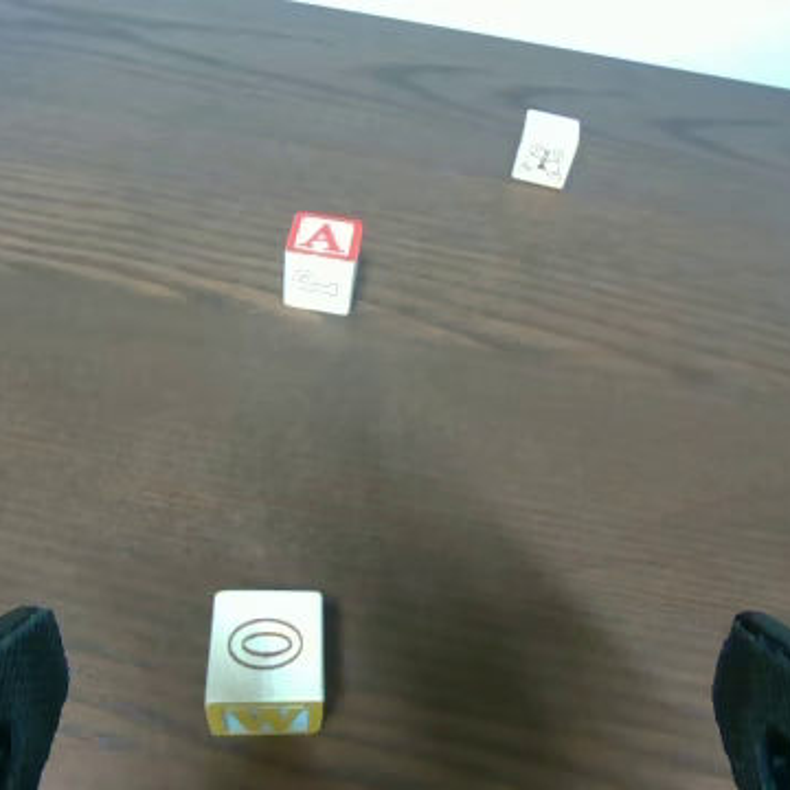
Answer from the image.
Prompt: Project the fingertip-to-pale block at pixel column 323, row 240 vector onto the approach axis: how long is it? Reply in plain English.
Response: Approx. 22.7 centimeters.

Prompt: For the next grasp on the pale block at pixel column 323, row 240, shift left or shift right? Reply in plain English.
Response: The answer is left.

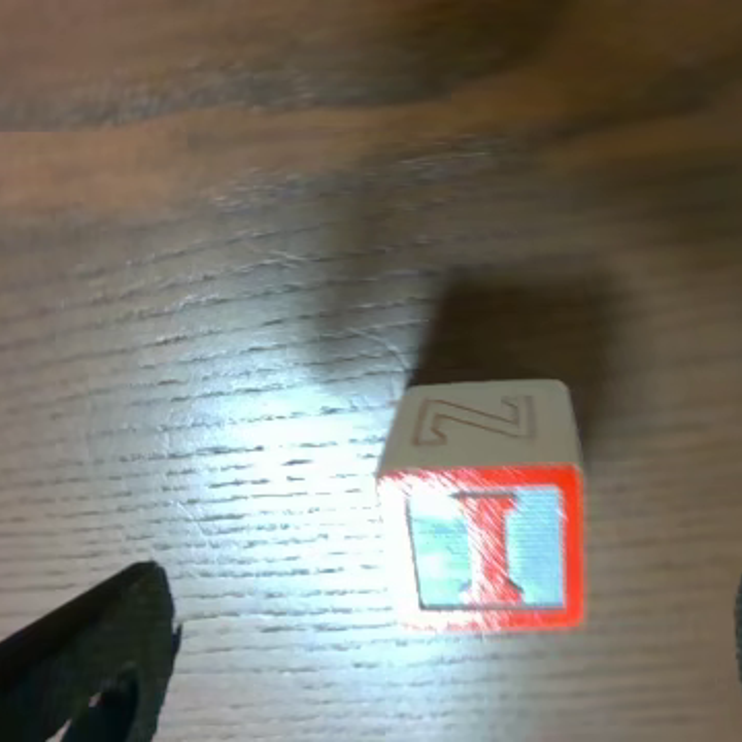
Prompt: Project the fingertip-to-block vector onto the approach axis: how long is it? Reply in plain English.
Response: Approx. 0.8 centimeters.

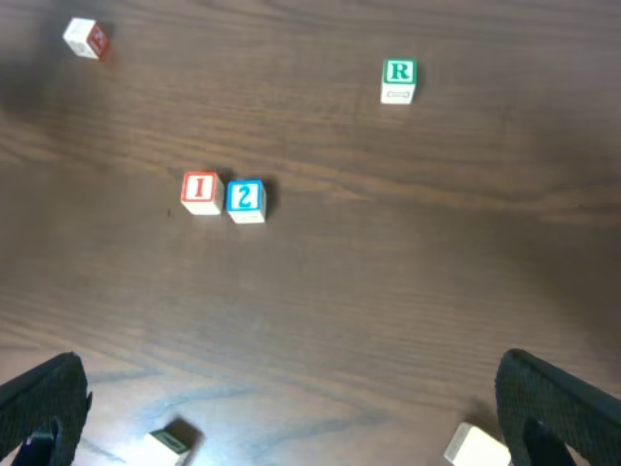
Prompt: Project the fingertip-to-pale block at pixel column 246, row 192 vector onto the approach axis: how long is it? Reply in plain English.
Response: Approx. 28.0 centimeters.

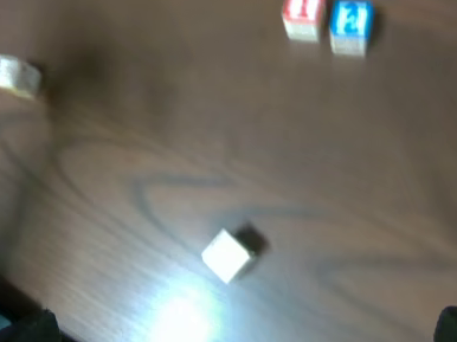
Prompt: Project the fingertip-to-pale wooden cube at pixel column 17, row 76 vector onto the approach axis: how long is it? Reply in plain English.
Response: Approx. 34.2 centimeters.

